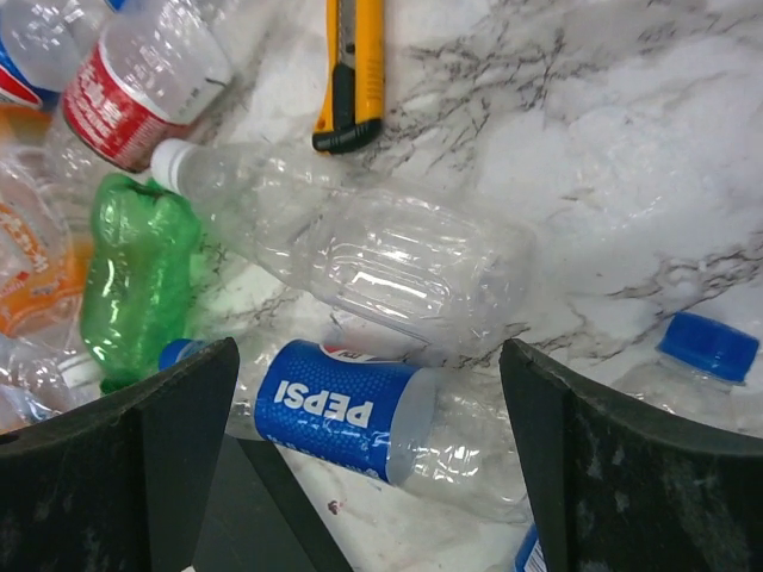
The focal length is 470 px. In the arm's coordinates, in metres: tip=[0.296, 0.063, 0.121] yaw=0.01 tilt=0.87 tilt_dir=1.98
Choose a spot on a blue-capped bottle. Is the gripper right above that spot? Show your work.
Blue-capped bottle: at (422, 429)
Where the gripper would land: (460, 309)
Gap right in the picture ~ -0.006 m
Gap up in the picture ~ -0.051 m
Picture right, in the arm's axes = (cos(yaw), sin(yaw)) = (cos(0.01), sin(0.01)) = (1.000, 0.010)
Picture up, in the arm's axes = (-sin(yaw), cos(yaw)) = (-0.010, 1.000)
Move = gap right * picture right + gap up * picture up = -0.006 * (1.000, 0.010) + (-0.051) * (-0.010, 1.000) = (-0.005, -0.051) m
Target = tip + move = (0.296, 0.063) + (-0.005, -0.051) = (0.291, 0.012) m
Length of the move = sqrt((-0.005)**2 + (-0.051)**2) = 0.051 m
Lined up (within 0.02 m)? 0.051 >= 0.02, so no
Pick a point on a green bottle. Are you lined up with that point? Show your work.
Green bottle: at (144, 225)
Where the gripper would land: (460, 309)
Gap right in the picture ~ -0.166 m
Gap up in the picture ~ 0.048 m
Picture right, in the arm's axes = (cos(yaw), sin(yaw)) = (cos(0.01), sin(0.01)) = (1.000, 0.010)
Picture up, in the arm's axes = (-sin(yaw), cos(yaw)) = (-0.010, 1.000)
Move = gap right * picture right + gap up * picture up = -0.166 * (1.000, 0.010) + 0.048 * (-0.010, 1.000) = (-0.166, 0.046) m
Target = tip + move = (0.296, 0.063) + (-0.166, 0.046) = (0.130, 0.109) m
Length of the move = sqrt((-0.166)**2 + 0.046**2) = 0.172 m
Lined up (within 0.02 m)? 0.172 >= 0.02, so no
